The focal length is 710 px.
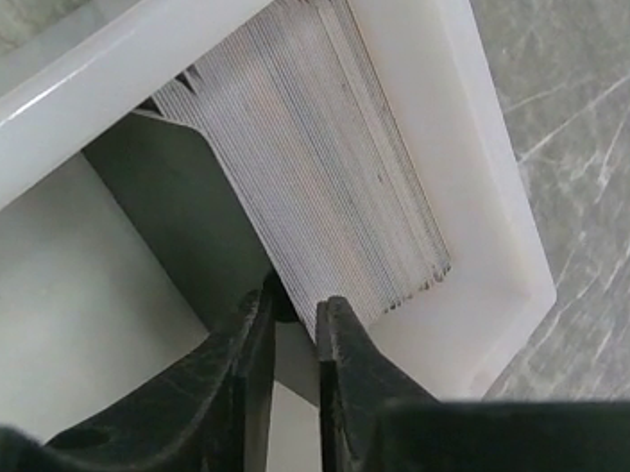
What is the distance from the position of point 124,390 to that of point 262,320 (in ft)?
0.29

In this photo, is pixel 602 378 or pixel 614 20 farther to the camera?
pixel 602 378

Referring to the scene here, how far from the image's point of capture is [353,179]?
151 millimetres

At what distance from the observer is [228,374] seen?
0.321 feet

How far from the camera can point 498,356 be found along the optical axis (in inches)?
6.82

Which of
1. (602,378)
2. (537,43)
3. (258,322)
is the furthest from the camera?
(602,378)

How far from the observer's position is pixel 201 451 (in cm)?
6.8

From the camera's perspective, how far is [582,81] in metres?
0.31

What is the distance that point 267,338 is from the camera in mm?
128

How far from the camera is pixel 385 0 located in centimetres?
13.0

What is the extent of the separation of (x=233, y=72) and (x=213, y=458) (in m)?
0.08

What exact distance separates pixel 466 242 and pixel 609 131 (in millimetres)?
204

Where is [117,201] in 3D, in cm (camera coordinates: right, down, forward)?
(-5.1, -0.9, 18.2)

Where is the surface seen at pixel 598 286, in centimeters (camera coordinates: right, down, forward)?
(14.8, 2.7, 36.6)

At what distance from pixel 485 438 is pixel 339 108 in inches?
4.58

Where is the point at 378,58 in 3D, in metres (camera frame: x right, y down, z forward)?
(0.013, -0.036, 0.141)

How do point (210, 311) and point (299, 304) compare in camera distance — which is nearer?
point (299, 304)

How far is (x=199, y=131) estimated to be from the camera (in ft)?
0.41

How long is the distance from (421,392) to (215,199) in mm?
67

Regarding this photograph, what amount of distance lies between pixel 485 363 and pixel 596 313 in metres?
0.23

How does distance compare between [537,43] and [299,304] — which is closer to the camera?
[299,304]

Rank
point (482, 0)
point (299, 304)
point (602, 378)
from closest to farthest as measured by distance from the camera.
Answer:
point (299, 304), point (482, 0), point (602, 378)

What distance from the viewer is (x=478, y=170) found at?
0.15 m
